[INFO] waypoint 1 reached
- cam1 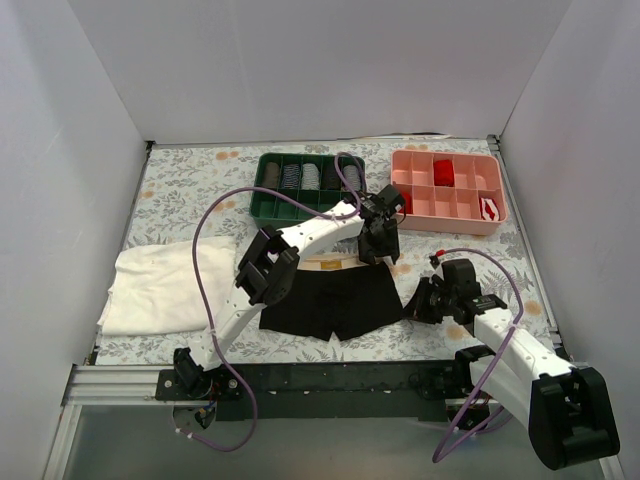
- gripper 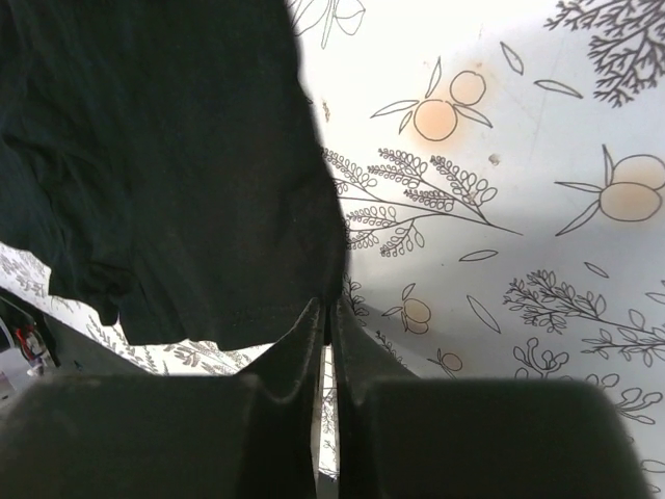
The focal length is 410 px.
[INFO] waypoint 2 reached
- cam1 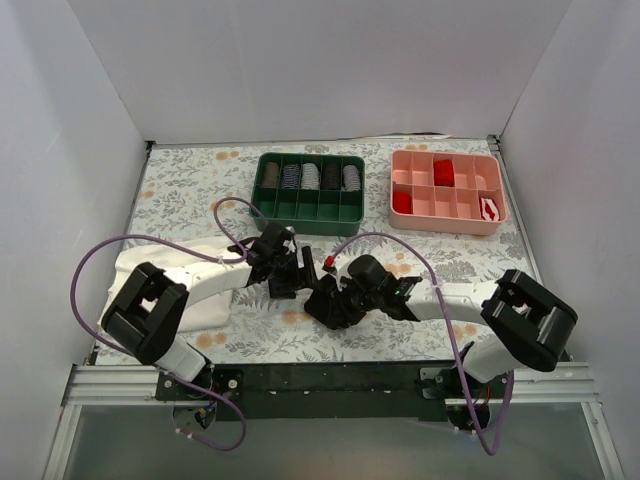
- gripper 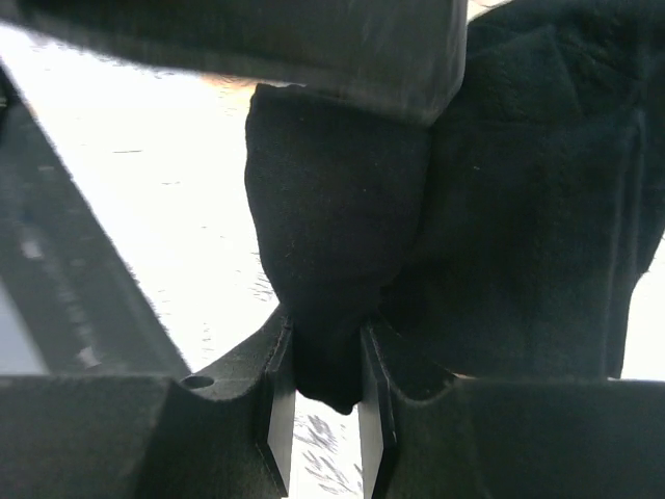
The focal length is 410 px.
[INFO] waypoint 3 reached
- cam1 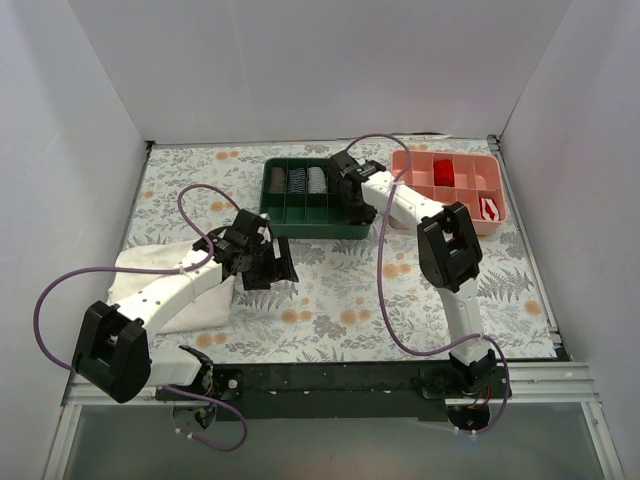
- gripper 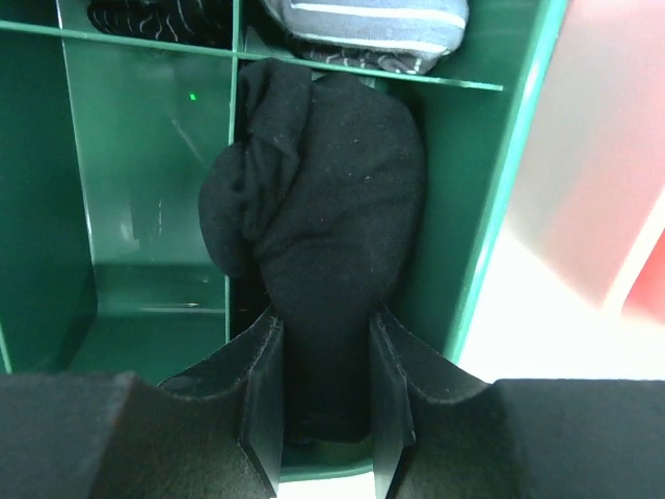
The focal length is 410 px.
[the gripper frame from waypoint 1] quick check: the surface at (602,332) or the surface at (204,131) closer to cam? The surface at (602,332).
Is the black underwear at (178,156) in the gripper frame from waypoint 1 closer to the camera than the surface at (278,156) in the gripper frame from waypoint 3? No.
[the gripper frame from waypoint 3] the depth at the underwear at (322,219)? 0.118 metres.
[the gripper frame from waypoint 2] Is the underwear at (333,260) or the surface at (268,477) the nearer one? The surface at (268,477).
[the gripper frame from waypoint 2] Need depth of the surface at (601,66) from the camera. 0.109 metres.
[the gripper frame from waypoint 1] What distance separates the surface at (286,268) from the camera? 0.154 metres.
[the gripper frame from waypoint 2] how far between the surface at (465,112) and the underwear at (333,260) 0.057 metres.
